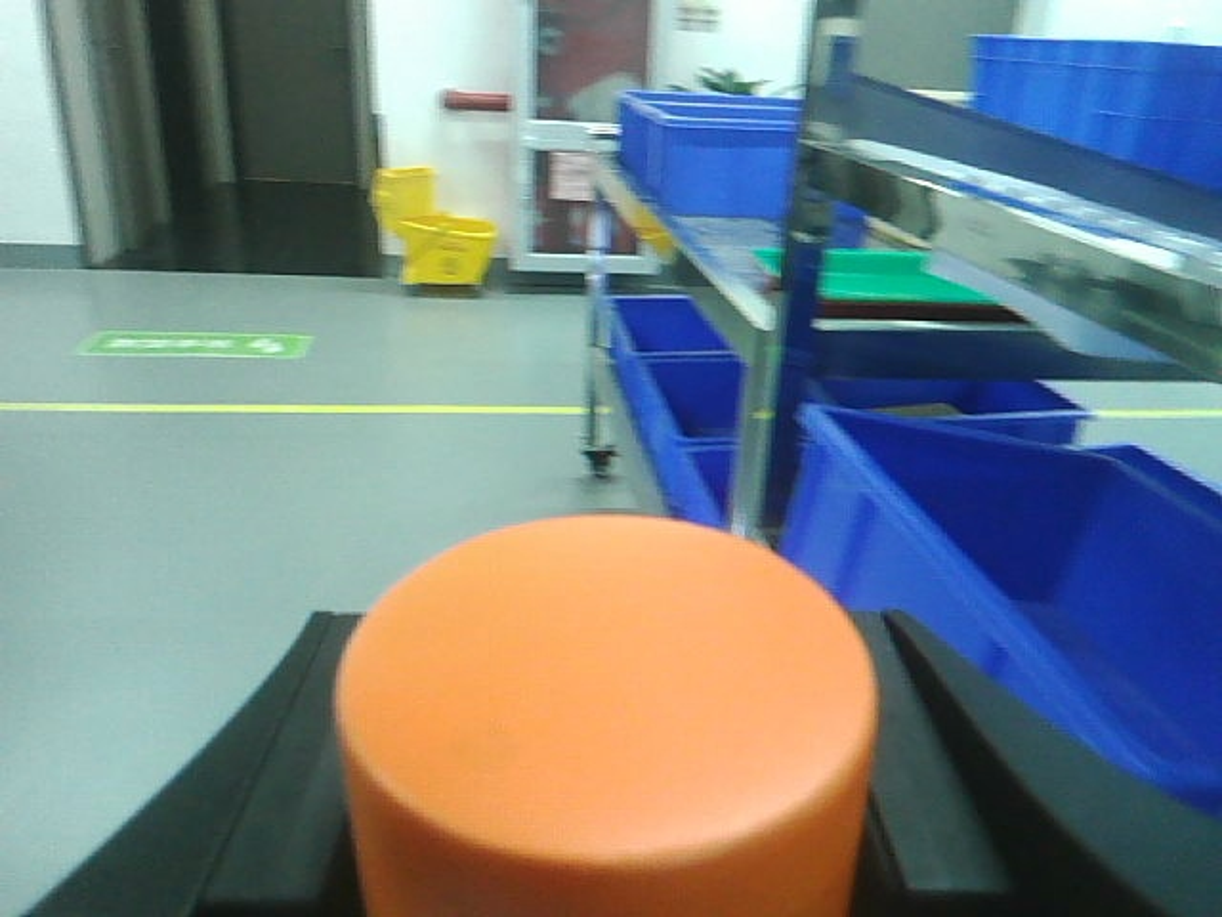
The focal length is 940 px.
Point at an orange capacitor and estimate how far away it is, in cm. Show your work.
Position in the image: (608, 660)
Opposite edges: (337, 715), (877, 715)
Span in the image = 877 - 337 = 540 px
Actual span ~ 4.6 cm
Distance from the camera = focal length * actual span / span in the image = 940 * 4.6 / 540 = 8.0 cm
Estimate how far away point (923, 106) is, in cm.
91.8
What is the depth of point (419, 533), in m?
2.272
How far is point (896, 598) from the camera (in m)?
0.692
